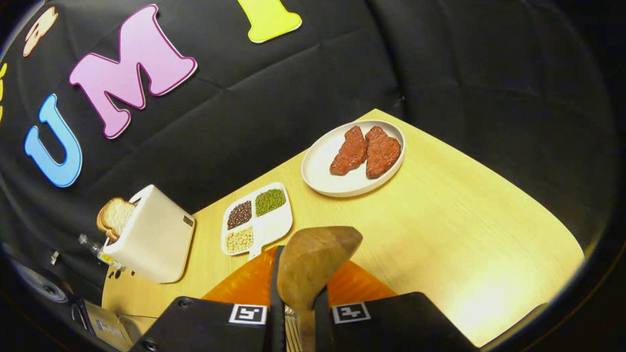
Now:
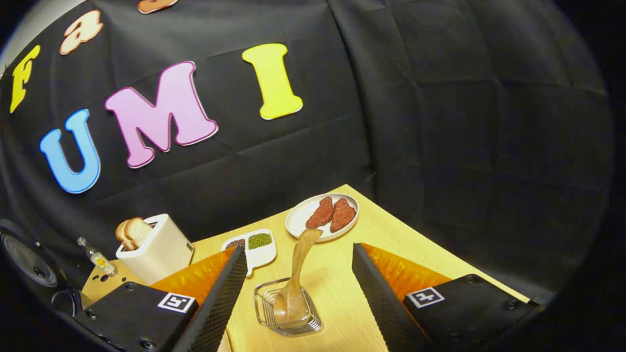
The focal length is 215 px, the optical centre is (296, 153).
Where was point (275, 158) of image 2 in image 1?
[279, 88]
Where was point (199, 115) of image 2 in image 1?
[172, 55]
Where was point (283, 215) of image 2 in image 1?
[298, 160]
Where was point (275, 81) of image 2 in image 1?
[261, 1]
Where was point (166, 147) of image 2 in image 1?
[141, 103]
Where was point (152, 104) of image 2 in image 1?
[116, 60]
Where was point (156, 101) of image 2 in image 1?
[119, 56]
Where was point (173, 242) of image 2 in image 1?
[162, 220]
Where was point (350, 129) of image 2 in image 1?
[367, 47]
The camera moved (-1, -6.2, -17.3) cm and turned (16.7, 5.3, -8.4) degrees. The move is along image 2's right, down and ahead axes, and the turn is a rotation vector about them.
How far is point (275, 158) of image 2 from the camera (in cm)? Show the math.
In image 1: (279, 88)
Lens distortion: too large to triangulate
Depth: about 79.3 cm
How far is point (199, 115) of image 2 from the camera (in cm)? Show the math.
In image 1: (172, 55)
Lens distortion: too large to triangulate
Depth: about 66.5 cm
